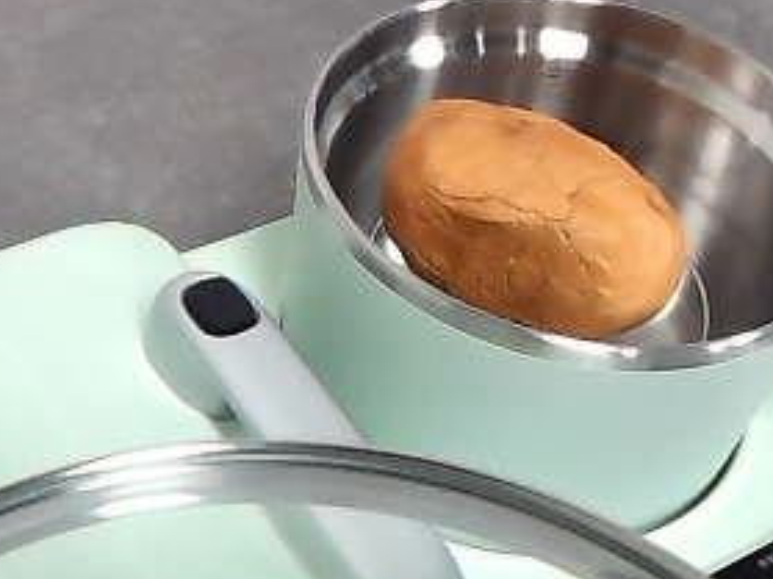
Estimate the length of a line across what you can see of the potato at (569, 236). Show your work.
Real size ≈ 9.3 cm
Opposite edges: (390, 155), (680, 287)
Apparent size = √((680 − 390)² + (287 − 155)²) = 319 px
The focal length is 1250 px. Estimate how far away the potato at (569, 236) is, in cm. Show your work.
Distance from the camera = focal length × real size ÷ apparent size = 1250 × 9.3 ÷ 319 = 36.4 cm
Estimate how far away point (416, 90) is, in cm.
39.5
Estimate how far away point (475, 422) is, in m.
0.34
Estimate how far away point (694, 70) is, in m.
0.40
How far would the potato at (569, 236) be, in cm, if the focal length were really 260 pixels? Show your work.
Distance from the camera = focal length × real size ÷ apparent size = 260 × 9.3 ÷ 319 = 7.6 cm
